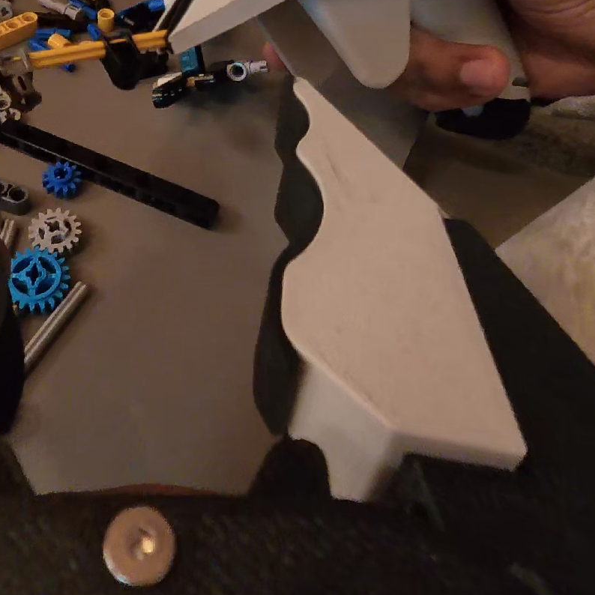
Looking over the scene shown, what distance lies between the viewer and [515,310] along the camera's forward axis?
88 mm

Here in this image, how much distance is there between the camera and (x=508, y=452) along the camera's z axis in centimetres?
7.4

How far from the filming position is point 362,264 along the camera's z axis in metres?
0.089

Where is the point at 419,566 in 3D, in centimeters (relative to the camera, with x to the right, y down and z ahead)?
(0.8, 2.0, 6.0)

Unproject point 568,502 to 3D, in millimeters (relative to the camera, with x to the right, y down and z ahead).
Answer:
(24, 17, 72)

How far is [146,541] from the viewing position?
5.8cm

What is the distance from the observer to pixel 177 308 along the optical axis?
19.4cm

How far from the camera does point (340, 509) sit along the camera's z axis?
0.203ft

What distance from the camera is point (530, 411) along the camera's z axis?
0.255 ft

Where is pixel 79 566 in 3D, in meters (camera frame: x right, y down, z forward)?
(-0.018, 0.021, 0.053)

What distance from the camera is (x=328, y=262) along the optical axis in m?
0.088

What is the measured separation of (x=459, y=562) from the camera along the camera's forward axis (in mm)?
61
